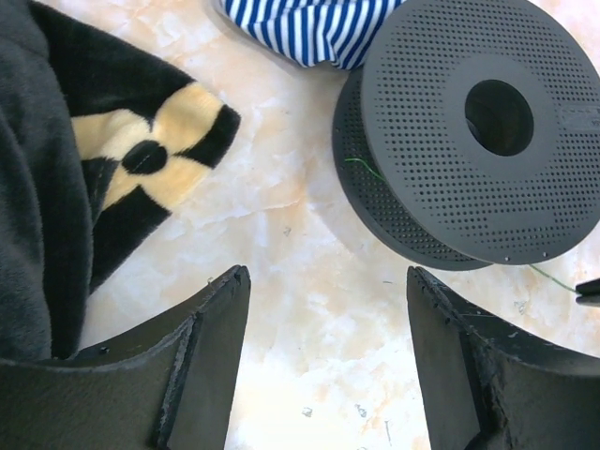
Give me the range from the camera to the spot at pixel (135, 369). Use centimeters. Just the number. 6.5
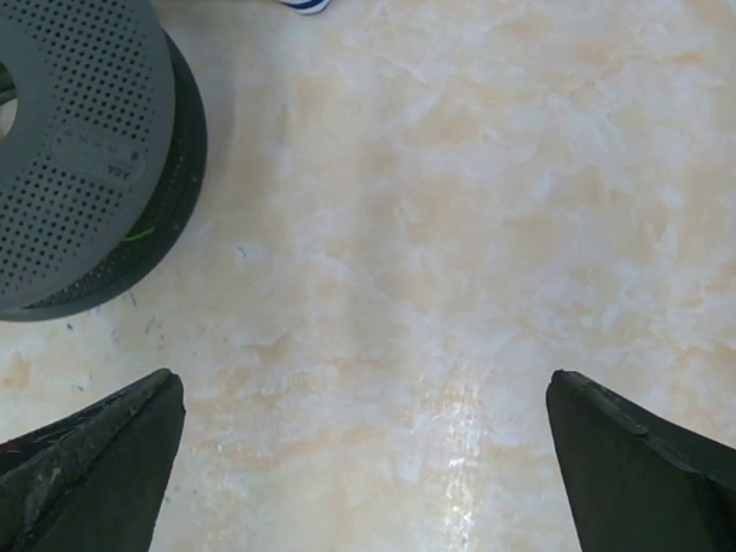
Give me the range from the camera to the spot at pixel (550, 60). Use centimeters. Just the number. 36.3
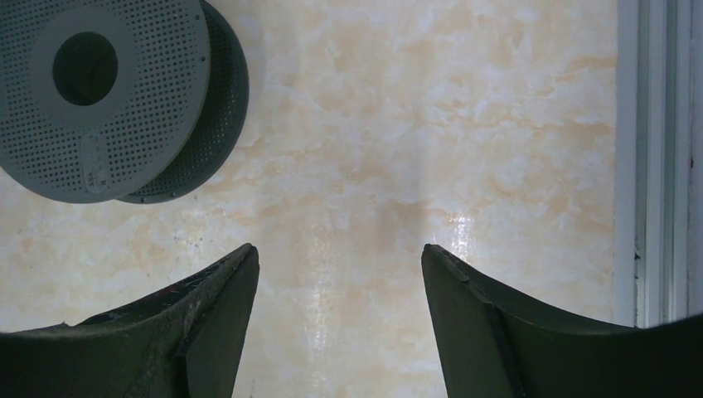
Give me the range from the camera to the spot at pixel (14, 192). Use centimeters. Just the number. 34.6
